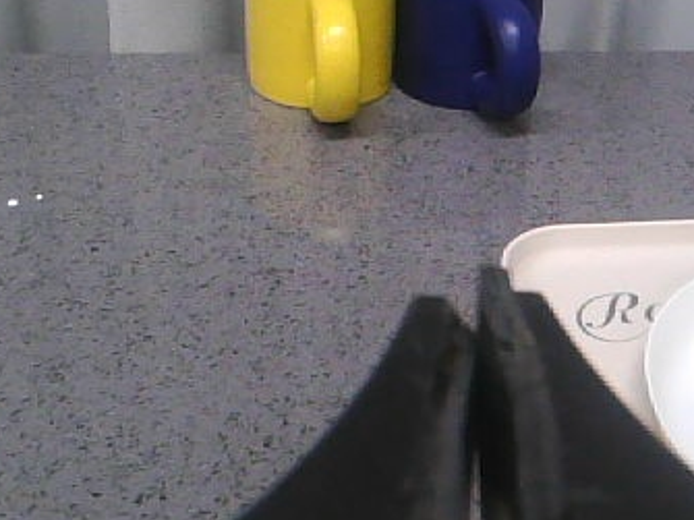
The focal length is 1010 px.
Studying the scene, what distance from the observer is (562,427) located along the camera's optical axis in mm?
86

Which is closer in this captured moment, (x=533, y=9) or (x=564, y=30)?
(x=533, y=9)

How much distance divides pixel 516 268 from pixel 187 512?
0.180 m

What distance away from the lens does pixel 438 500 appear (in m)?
0.079

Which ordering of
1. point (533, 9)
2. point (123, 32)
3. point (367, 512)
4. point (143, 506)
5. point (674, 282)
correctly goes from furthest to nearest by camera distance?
point (123, 32), point (533, 9), point (674, 282), point (143, 506), point (367, 512)

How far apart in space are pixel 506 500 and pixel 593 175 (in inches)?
17.69

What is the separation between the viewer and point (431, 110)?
1.940ft

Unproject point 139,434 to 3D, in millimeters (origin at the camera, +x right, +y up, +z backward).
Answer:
(-70, -58, -373)

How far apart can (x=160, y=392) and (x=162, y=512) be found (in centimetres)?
5.6

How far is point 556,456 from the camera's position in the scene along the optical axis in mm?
82

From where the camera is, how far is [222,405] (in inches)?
15.10

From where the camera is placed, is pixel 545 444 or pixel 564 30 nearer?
pixel 545 444

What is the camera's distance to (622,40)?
2.223 feet

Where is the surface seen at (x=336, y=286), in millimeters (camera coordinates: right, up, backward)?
(-4, -11, -444)

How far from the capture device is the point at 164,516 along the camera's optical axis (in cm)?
34.2

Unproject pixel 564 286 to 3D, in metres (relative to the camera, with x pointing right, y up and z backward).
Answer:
(0.095, -0.012, -0.441)

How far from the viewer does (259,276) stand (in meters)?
0.450

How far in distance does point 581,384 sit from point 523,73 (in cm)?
45.6

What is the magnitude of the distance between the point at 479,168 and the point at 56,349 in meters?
0.229

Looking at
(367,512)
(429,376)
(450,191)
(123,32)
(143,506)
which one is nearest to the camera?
(367,512)

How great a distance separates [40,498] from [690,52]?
508 millimetres

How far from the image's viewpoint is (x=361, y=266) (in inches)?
17.94

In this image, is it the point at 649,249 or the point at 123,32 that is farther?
the point at 123,32
